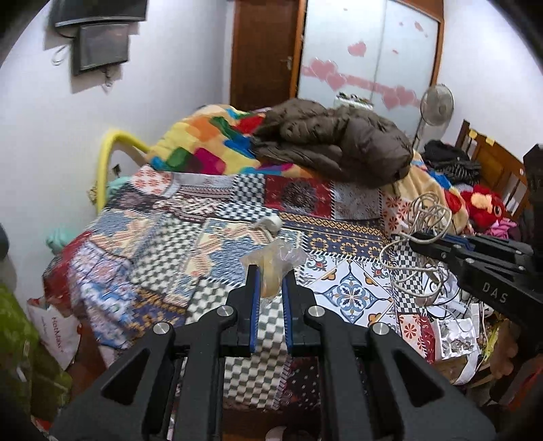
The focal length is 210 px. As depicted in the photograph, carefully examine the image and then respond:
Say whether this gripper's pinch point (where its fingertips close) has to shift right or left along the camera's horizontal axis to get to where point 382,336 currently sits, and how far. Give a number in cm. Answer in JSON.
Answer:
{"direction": "right", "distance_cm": 4.1}

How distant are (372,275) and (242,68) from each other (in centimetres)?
286.3

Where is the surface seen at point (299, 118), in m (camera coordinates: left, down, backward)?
(-0.096, -0.355, -0.678)

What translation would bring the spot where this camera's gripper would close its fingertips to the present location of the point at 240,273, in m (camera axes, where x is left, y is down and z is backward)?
(0.063, 0.073, -0.266)

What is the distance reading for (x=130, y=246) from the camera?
388 mm

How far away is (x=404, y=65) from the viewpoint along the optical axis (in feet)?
4.53

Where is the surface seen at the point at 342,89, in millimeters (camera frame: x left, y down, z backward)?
(-714, -1311, -1730)

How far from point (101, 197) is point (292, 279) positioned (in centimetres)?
128.9

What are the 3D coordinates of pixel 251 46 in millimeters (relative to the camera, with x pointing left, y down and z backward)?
(264, -2227, -2005)

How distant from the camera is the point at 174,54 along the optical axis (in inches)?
48.22

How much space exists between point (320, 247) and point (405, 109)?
7.248 ft

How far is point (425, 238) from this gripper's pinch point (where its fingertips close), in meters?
0.13

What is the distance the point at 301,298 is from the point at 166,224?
0.47m

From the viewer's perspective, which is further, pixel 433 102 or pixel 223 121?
pixel 433 102

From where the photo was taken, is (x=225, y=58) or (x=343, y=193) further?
(x=225, y=58)

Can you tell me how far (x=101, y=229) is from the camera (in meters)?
0.39

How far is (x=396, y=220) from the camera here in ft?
1.69

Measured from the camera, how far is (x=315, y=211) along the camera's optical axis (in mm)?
609

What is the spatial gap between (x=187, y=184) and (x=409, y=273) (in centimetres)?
76.5

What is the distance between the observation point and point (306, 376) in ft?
0.95

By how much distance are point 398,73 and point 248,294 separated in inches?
96.46

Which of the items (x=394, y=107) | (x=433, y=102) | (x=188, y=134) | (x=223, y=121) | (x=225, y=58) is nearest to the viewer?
(x=188, y=134)

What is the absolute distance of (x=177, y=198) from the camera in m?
0.64

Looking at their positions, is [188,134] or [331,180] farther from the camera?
[188,134]

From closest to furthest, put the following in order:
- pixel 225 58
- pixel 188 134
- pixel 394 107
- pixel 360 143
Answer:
pixel 360 143
pixel 188 134
pixel 394 107
pixel 225 58

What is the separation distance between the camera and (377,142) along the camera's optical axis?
1.515ft

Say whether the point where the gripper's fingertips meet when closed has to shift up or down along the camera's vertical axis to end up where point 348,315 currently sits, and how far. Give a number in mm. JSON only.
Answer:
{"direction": "down", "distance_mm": 145}
